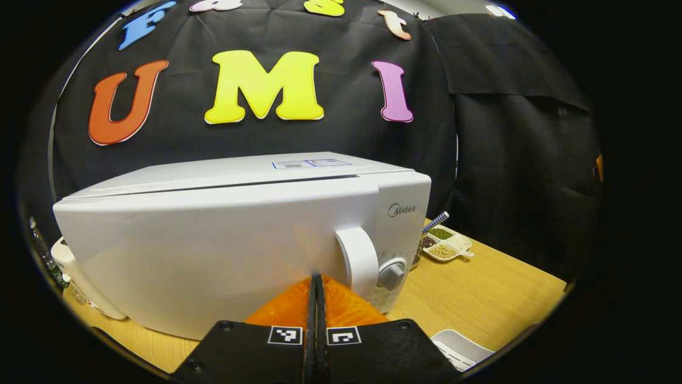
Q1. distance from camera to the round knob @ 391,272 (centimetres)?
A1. 18.4 centimetres

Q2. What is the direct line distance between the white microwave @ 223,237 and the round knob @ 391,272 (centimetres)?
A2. 16.3 centimetres

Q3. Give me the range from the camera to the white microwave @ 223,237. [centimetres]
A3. 10.5 centimetres

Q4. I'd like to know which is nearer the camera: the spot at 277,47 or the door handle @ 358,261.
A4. The door handle @ 358,261

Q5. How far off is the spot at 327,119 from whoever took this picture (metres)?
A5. 0.586 metres

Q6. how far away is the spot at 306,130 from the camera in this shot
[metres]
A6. 0.563 metres

